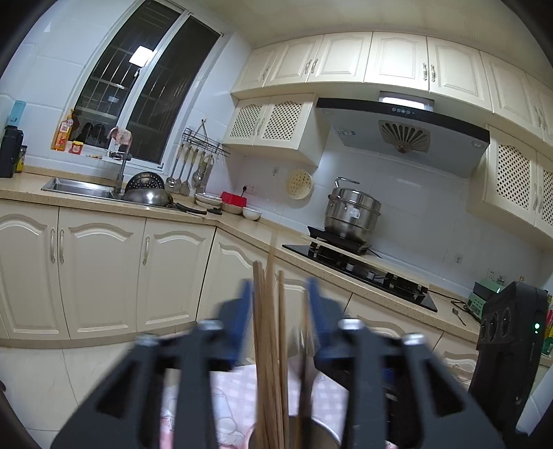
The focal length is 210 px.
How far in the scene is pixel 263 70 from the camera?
1.311m

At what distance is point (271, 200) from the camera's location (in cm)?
169.9

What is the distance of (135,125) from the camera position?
3.609ft

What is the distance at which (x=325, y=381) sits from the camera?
30.7 cm

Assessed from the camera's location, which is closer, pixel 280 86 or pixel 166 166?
pixel 280 86

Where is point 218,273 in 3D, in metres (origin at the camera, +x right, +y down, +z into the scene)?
(-0.341, 0.240, 1.158)

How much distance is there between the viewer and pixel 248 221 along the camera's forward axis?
4.987 feet

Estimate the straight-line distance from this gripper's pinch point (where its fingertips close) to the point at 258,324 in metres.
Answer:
0.040

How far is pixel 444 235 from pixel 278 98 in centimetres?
146.0

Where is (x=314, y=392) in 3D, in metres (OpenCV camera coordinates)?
(0.059, 0.266, 0.274)

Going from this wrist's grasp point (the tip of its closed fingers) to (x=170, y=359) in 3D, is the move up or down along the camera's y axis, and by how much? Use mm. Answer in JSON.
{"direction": "down", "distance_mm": 17}

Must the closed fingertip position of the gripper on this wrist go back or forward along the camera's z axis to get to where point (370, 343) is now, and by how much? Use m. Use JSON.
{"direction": "back", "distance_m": 0.058}

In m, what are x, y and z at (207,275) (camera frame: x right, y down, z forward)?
(-0.425, 0.265, 1.209)

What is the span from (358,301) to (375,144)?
98.3cm

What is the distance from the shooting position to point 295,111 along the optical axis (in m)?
1.258

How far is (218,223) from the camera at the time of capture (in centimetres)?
117.2

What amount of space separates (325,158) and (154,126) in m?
1.287

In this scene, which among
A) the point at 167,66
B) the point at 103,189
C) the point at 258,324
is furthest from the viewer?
the point at 167,66

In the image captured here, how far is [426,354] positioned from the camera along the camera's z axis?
6.2 centimetres

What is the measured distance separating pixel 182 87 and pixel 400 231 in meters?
1.859

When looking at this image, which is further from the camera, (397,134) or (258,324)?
(397,134)

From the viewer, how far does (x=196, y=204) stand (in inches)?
59.27

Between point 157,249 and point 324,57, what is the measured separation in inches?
59.65

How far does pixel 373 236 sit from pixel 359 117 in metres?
0.725

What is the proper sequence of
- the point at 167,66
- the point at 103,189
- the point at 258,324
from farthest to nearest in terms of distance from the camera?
the point at 167,66, the point at 103,189, the point at 258,324

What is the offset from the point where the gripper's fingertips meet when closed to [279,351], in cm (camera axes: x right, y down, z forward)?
(0.1, 5.7, 1.4)
